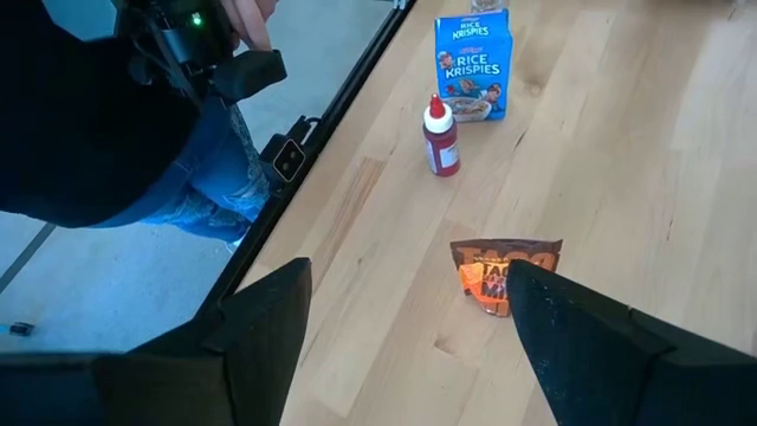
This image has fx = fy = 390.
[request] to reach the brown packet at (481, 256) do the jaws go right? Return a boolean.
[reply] true
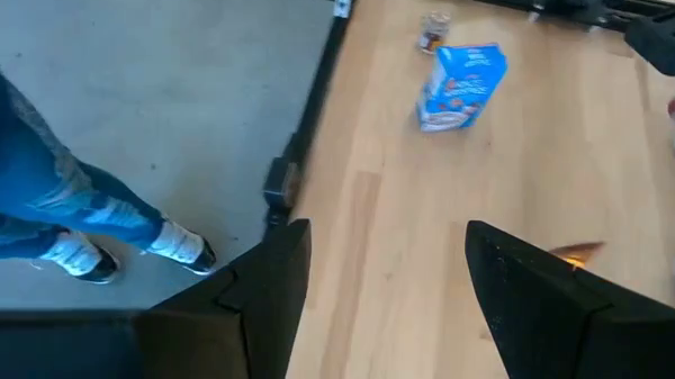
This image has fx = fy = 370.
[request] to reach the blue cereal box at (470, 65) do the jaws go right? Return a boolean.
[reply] true
